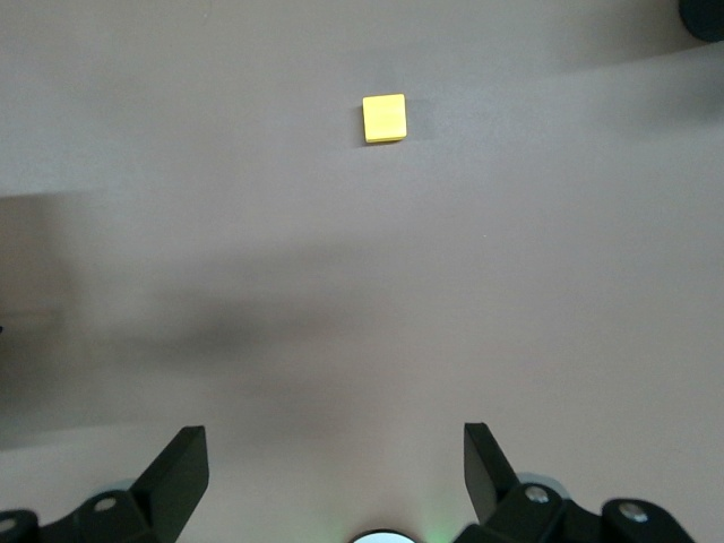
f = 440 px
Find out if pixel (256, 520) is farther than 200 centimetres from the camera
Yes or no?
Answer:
No
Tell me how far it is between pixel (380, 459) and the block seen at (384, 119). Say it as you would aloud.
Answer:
Forty-nine centimetres
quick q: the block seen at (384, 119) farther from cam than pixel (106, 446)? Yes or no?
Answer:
No
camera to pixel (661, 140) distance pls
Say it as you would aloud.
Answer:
Fifty-six centimetres
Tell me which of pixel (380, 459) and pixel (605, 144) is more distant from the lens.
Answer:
Pixel (380, 459)
